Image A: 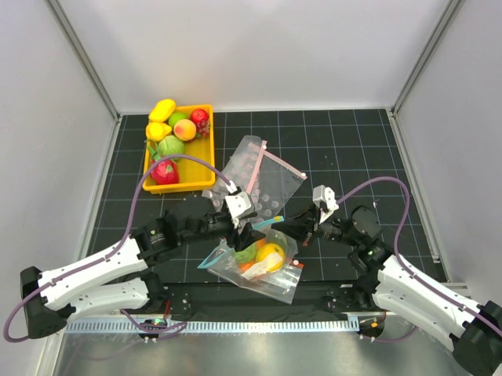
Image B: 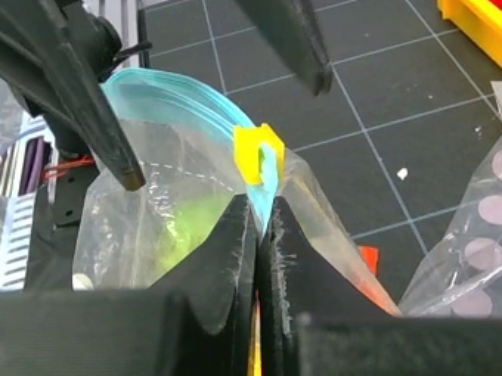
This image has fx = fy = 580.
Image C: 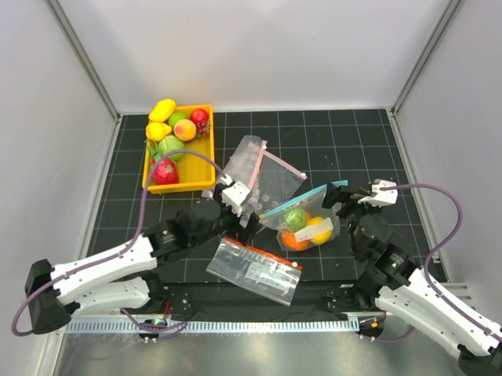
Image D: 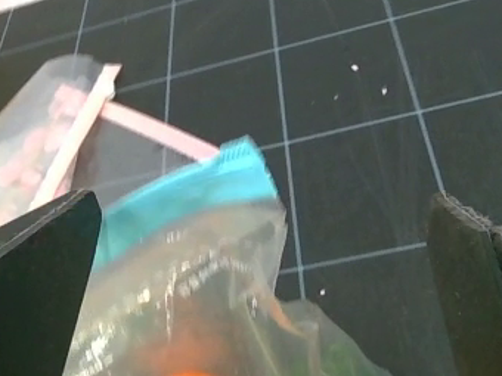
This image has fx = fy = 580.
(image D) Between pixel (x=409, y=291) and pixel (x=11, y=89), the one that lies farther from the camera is pixel (x=11, y=89).
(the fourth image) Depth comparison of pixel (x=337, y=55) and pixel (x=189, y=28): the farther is pixel (x=189, y=28).
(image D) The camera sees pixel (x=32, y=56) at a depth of 62.0 cm.
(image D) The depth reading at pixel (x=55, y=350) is 12.6 cm.
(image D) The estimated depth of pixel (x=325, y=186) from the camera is 42.2 cm.
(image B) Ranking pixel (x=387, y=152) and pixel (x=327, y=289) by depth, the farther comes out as pixel (x=387, y=152).
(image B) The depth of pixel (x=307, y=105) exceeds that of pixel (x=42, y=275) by 7.4 cm.
